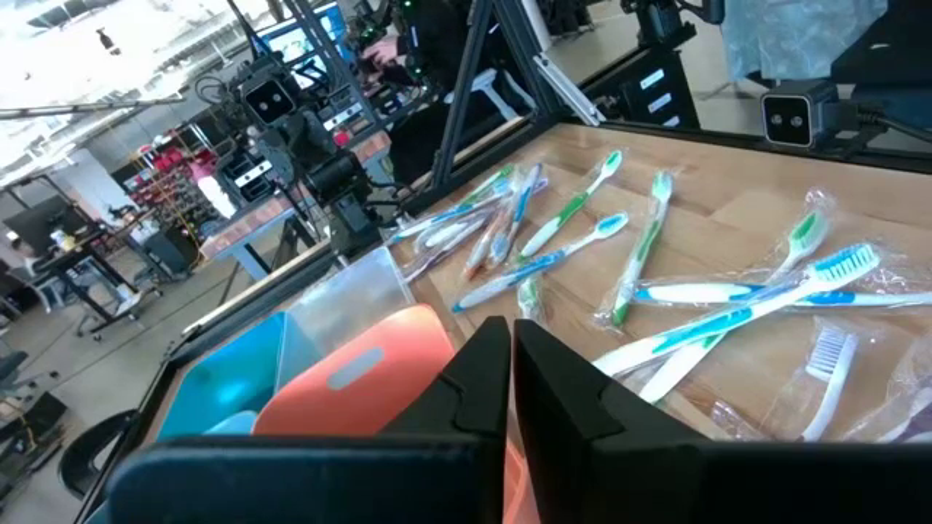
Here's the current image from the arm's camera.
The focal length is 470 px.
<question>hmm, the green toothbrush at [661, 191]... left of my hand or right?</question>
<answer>right</answer>
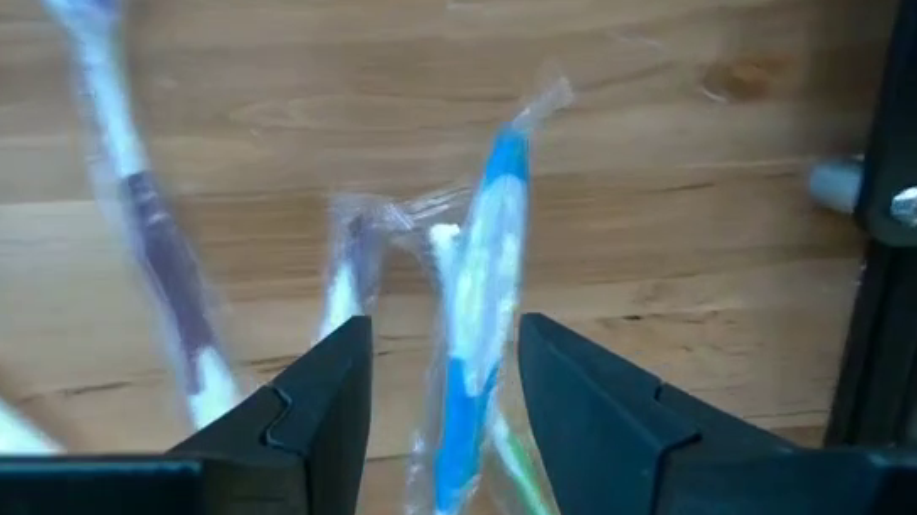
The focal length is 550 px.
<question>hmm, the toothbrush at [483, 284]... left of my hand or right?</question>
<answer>right</answer>
